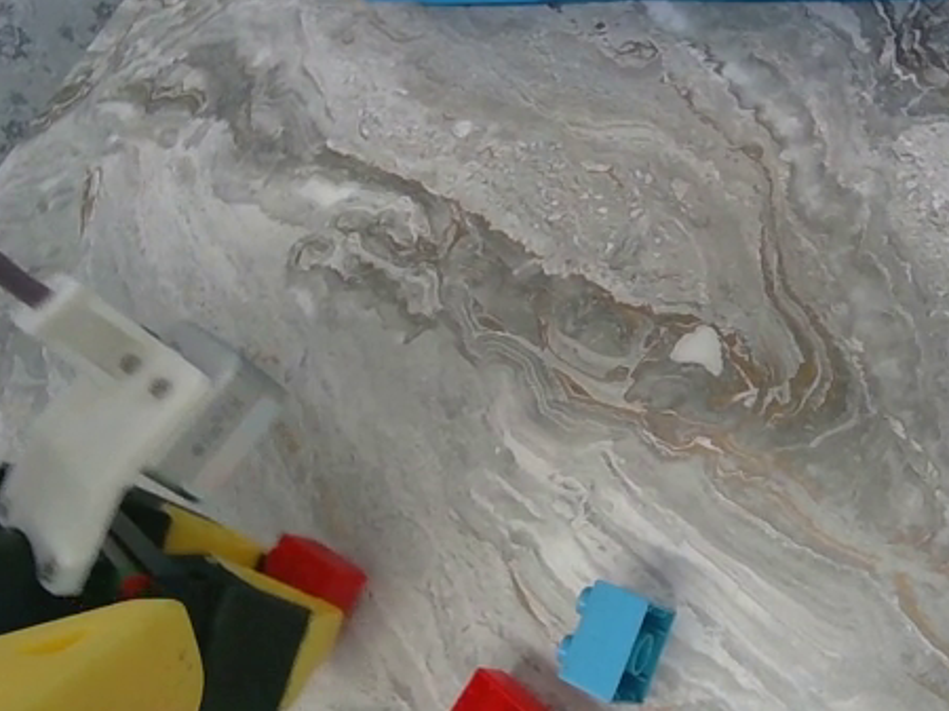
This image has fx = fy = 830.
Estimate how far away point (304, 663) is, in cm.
27.6
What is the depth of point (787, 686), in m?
0.257
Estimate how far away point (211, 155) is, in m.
0.479
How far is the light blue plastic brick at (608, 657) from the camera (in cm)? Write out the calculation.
Actual size ≈ 3.2 cm
Edge pixels: (594, 695), (633, 592)
Apparent size = √((633 − 594)² + (695 − 592)²) = 110 px
Depth = focal length × actual size / apparent size = 830 × 3.2 / 110 = 24.1 cm
